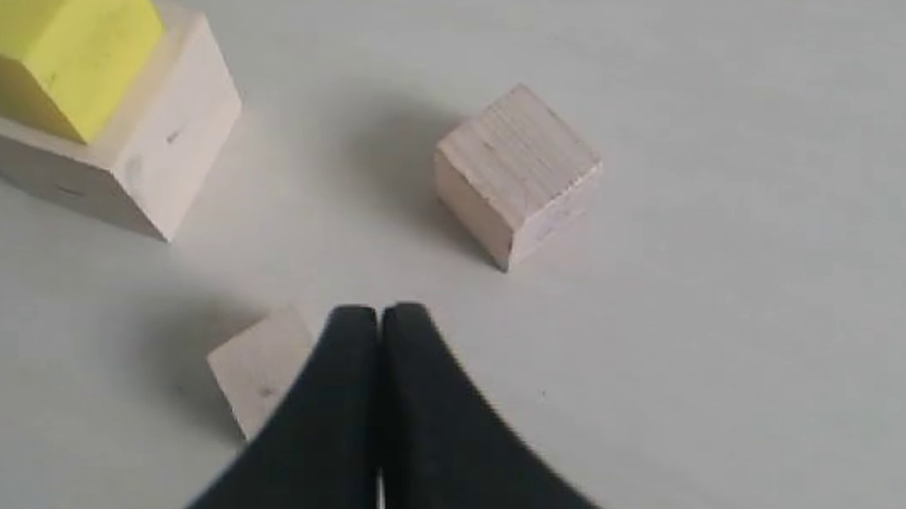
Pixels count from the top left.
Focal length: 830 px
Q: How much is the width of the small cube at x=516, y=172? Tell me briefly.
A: Close to 6.2 cm.
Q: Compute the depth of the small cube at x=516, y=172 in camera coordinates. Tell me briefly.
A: Depth: 33.6 cm.
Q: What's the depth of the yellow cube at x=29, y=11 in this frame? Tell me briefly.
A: That's 28.6 cm.
